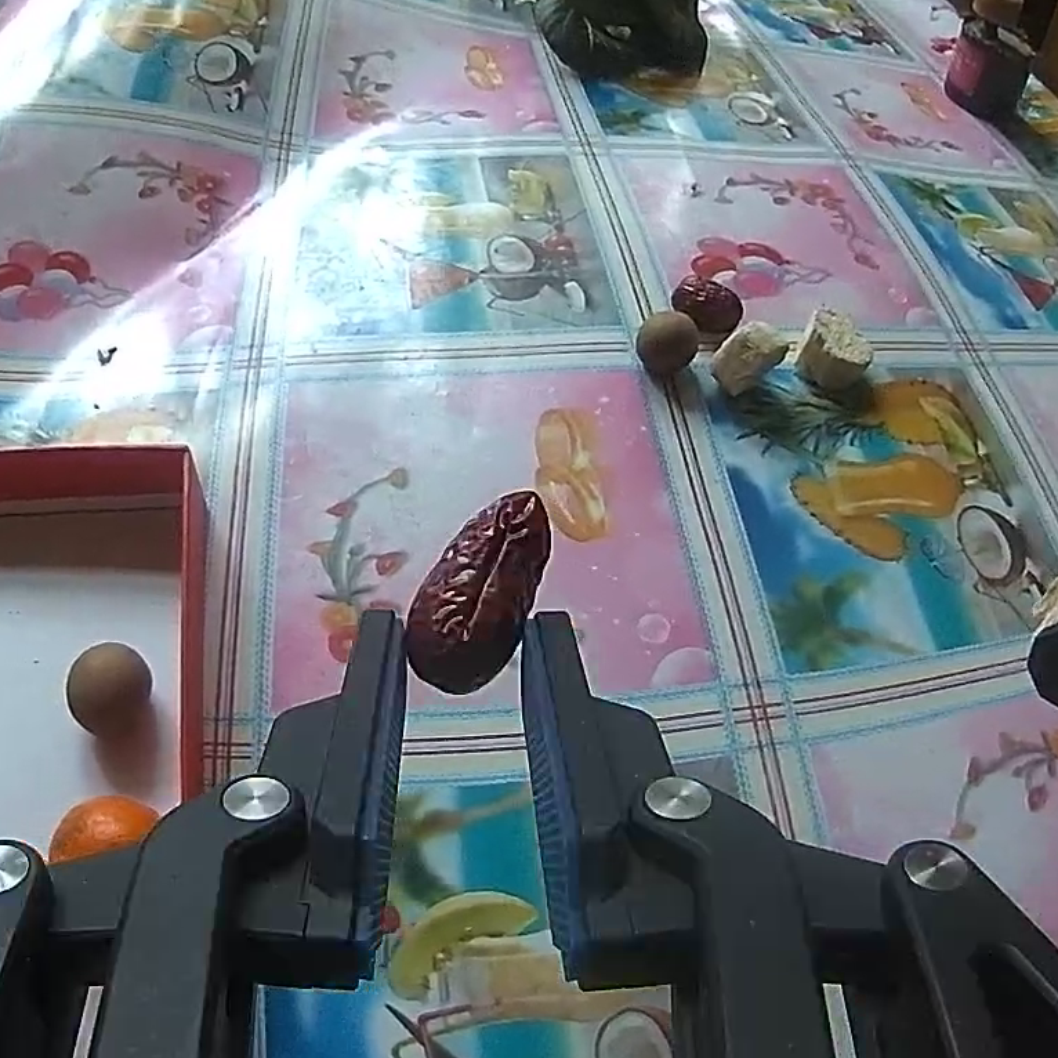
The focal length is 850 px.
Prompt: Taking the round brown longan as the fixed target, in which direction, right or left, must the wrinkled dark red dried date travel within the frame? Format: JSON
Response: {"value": "left"}

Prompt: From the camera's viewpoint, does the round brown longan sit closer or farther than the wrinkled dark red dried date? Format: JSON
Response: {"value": "farther"}

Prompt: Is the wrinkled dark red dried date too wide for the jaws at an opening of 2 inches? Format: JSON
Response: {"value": false}

